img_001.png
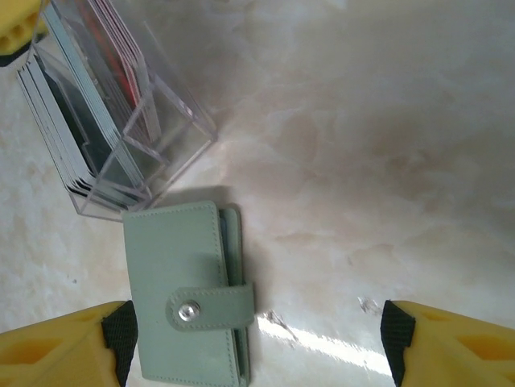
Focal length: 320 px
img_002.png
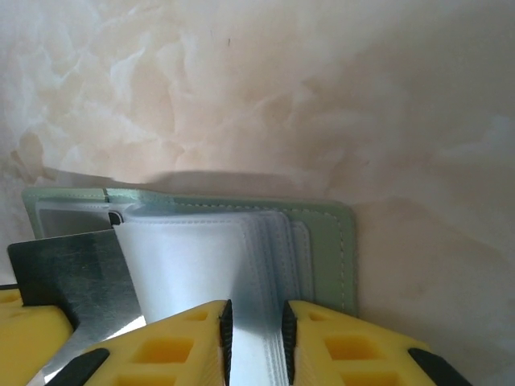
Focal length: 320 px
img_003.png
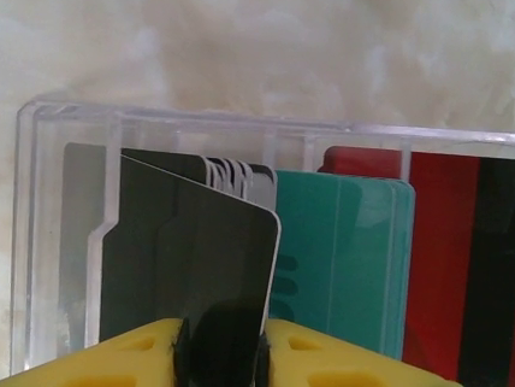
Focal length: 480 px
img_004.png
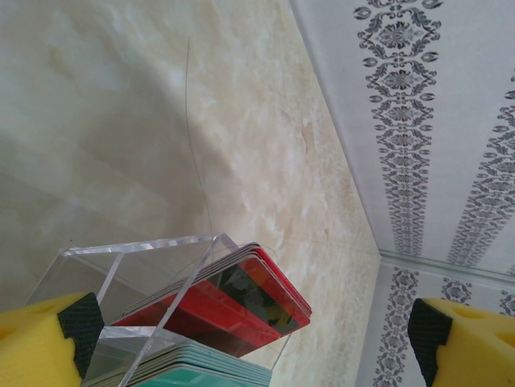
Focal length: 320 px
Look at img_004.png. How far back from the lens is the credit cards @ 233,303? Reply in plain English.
The image puts the credit cards @ 233,303 at a depth of 11.7 cm.
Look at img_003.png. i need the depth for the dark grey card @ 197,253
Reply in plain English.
Looking through the camera, the dark grey card @ 197,253 is about 9.4 cm away.
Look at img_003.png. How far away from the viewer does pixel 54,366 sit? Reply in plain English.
Seen from the camera, pixel 54,366 lies at a depth of 7.0 cm.
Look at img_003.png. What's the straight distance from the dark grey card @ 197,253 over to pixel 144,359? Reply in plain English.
The distance from the dark grey card @ 197,253 to pixel 144,359 is 2.6 cm.
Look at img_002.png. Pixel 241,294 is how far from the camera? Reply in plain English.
From the lens, pixel 241,294 is about 9.7 cm away.
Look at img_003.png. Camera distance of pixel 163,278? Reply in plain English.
The range from the camera to pixel 163,278 is 9.8 cm.
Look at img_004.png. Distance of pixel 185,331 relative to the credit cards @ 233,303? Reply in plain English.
The credit cards @ 233,303 and pixel 185,331 sit about 2.1 cm from each other.
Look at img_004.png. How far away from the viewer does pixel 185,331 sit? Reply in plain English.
The estimated depth of pixel 185,331 from the camera is 11.6 cm.
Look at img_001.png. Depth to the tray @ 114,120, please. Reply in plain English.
From the lens, the tray @ 114,120 is about 14.3 cm away.
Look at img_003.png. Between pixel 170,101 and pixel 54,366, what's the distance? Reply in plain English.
Pixel 170,101 and pixel 54,366 are 9.1 cm apart.
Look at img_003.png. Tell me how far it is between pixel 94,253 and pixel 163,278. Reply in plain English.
As the crow flies, pixel 94,253 to pixel 163,278 is 3.7 cm.
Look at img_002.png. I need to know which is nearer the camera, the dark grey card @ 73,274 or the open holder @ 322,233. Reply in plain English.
When the dark grey card @ 73,274 and the open holder @ 322,233 are compared by distance to the camera, the closer is the open holder.
